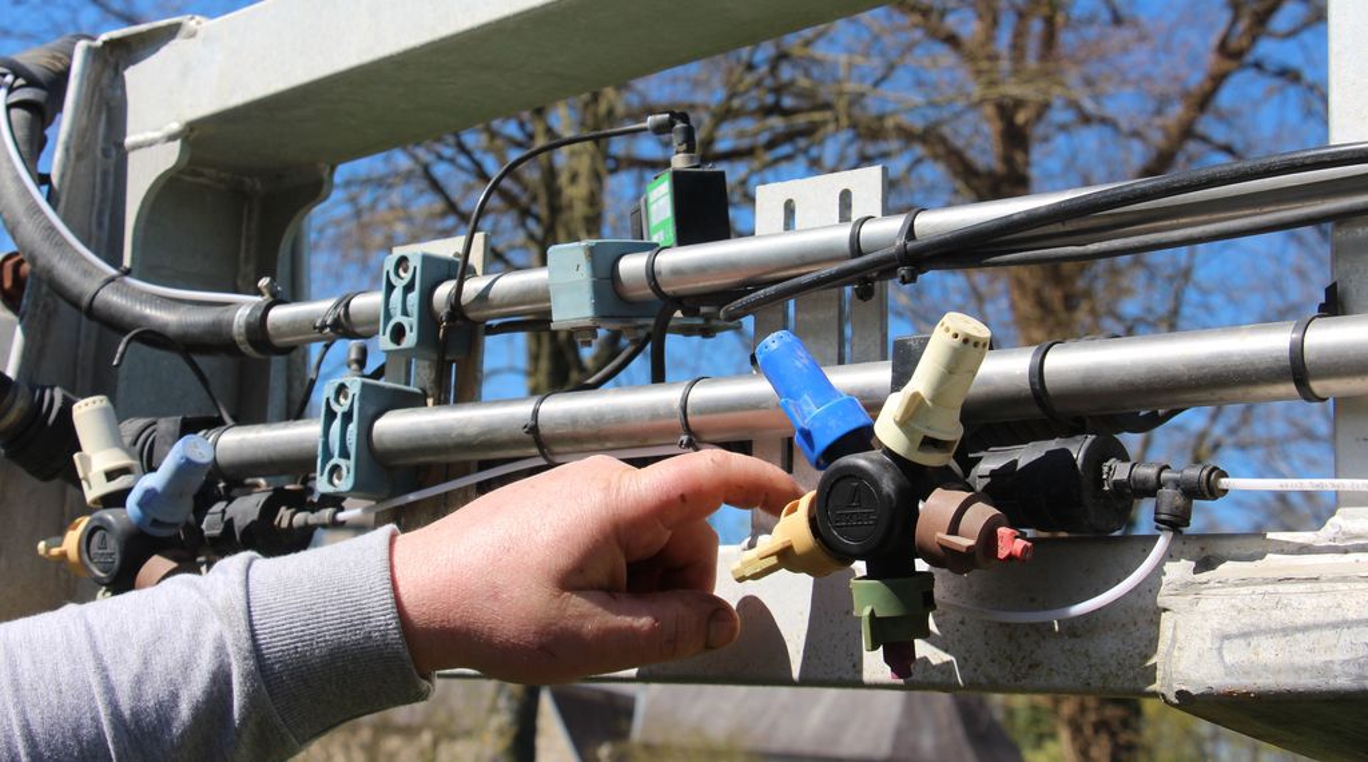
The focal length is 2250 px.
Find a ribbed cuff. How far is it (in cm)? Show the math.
Pixel: (330, 634)
Opposite edges: (319, 548), (344, 721)
Size in the image = √((344 - 319)² + (721 - 548)²) = 175 px
Physical size ≈ 8.7 cm
Distance from the camera = focal length × physical size / size in the image = 2250 × 8.7 / 175 = 111.9 cm
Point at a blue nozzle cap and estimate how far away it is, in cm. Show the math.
Pixel: (812, 403)
Opposite edges: (766, 337), (850, 453)
Size in the image = √((850 - 766)² + (453 - 337)²) = 143 px
Physical size ≈ 7.5 cm
Distance from the camera = focal length × physical size / size in the image = 2250 × 7.5 / 143 = 118.0 cm
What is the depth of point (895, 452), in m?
1.136
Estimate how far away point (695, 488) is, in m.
1.156
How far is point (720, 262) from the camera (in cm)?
134.3
